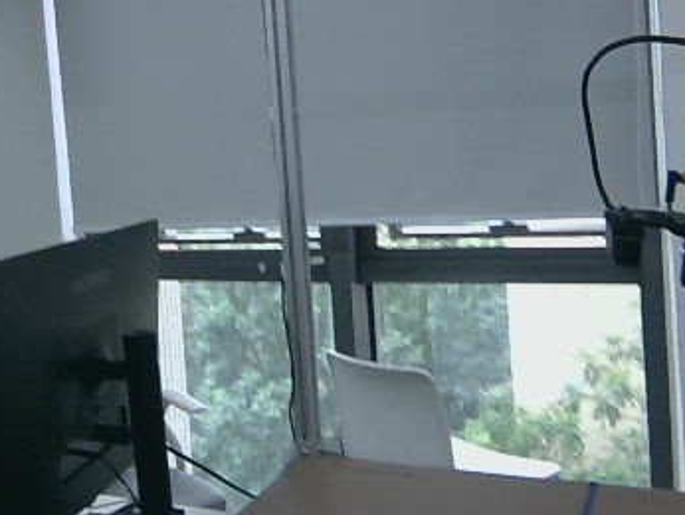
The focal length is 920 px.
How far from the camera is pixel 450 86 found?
2261 millimetres

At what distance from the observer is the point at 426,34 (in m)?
2.262

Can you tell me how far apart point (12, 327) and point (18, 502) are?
174 mm

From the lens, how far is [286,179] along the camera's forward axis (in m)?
1.680

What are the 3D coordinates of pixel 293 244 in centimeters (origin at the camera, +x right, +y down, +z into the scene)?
(-8.8, -2.4, 167.2)

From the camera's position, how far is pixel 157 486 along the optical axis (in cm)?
108.9

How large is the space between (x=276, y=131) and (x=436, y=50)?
2.420 feet

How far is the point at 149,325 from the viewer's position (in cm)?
118.2

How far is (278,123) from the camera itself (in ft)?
5.487

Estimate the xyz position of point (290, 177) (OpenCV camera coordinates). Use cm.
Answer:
(-9.6, -14.7, 168.0)

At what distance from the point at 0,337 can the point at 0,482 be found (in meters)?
0.140

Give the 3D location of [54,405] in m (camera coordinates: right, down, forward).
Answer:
(-0.310, 0.159, 0.987)

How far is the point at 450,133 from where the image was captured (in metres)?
2.274

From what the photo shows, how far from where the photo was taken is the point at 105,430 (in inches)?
42.51

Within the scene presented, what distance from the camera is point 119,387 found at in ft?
3.644
